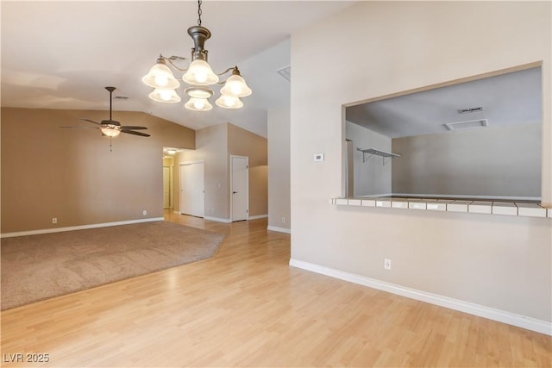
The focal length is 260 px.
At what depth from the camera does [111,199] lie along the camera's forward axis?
23.2 feet

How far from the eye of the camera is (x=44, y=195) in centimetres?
612

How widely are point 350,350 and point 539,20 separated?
2.95 m

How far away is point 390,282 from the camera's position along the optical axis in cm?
286

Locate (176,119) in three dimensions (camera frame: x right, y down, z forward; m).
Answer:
(-3.09, -2.01, 7.92)

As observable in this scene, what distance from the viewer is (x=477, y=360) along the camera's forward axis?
176 centimetres

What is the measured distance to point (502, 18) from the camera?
2.16 m

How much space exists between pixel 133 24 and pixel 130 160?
5.22 metres

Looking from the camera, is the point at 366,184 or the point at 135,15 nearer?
the point at 135,15

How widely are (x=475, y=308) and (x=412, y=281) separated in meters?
0.54

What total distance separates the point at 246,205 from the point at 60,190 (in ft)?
15.6

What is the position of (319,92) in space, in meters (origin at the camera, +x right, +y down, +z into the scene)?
(0.58, -1.22, 3.40)

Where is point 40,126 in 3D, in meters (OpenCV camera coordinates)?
(-5.59, -1.37, 6.08)

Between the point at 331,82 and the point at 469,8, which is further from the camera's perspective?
the point at 331,82

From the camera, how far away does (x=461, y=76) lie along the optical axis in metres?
2.36

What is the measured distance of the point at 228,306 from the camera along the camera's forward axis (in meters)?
2.56

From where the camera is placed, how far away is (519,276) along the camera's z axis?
216 centimetres

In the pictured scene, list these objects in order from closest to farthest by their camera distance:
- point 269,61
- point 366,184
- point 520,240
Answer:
point 520,240 < point 269,61 < point 366,184

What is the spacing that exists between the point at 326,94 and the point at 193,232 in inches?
176

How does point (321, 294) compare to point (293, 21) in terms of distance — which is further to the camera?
point (293, 21)

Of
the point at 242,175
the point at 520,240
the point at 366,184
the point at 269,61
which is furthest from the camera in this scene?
the point at 242,175

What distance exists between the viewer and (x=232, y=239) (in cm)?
548

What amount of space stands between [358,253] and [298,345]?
1.46 metres
